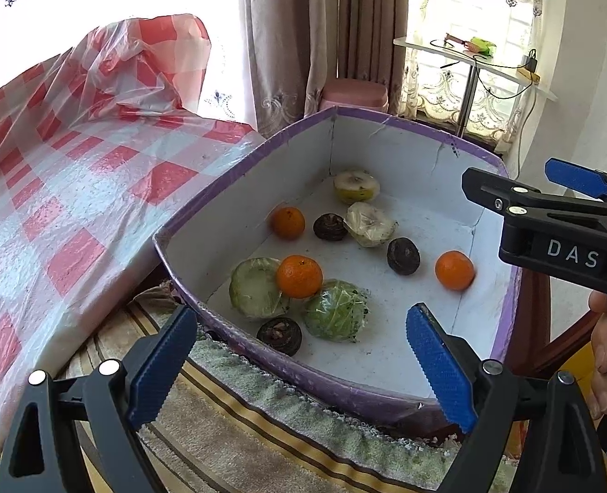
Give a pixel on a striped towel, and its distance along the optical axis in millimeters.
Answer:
(277, 444), 113 millimeters

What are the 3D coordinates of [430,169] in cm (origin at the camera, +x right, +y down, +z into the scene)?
(17.3, -10.3, 35.5)

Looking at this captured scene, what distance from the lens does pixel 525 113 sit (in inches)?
42.28

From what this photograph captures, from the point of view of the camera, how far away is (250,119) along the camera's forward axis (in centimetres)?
115.0

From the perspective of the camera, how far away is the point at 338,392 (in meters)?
0.13

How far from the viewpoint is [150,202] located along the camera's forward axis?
0.23m

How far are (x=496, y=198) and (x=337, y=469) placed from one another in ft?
0.49

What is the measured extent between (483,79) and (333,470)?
192.1cm

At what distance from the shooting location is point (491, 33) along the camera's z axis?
1.07 metres

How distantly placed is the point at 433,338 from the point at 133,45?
0.47 m

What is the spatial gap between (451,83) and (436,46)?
0.61m

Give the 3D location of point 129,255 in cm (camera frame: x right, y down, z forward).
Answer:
(-13.1, 0.8, 18.9)

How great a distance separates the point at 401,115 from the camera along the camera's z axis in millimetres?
1595

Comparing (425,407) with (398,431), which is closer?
(425,407)

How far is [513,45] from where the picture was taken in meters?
1.05

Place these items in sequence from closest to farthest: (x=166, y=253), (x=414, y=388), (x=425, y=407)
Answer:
(x=425, y=407) → (x=166, y=253) → (x=414, y=388)

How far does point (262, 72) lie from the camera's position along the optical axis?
96.3 centimetres

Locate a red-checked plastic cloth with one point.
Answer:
[21, 202]

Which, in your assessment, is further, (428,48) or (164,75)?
(428,48)
